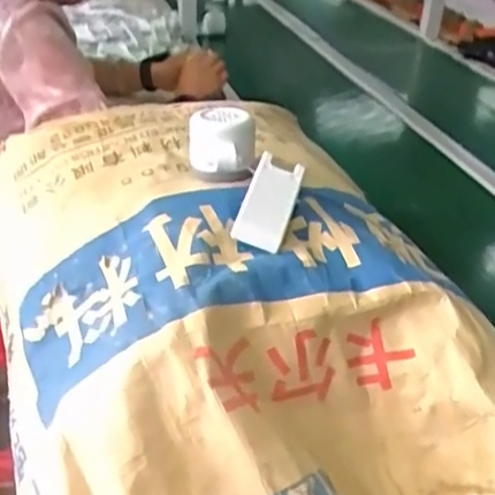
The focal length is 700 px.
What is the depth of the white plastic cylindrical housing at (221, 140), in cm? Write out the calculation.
Edge pixels: (222, 106), (222, 174)
Physical span ≈ 6.0 cm
Span in pixels = 174 - 106 = 68 px
Distance = focal length × physical span / span in pixels = 700 × 6.0 / 68 = 61.8 cm
